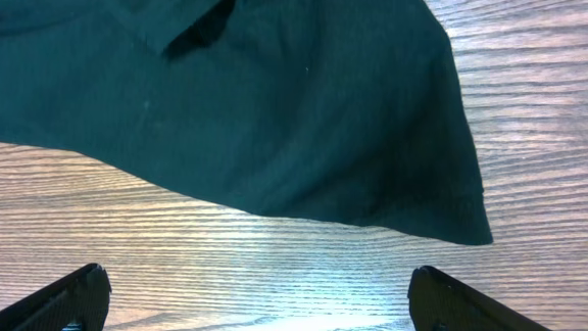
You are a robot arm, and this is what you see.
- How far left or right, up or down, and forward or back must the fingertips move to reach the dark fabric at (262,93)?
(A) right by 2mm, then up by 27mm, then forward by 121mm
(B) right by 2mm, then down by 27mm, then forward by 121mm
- A
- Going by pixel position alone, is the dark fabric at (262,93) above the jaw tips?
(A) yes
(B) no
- A
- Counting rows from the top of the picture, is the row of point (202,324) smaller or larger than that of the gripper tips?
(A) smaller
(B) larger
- B
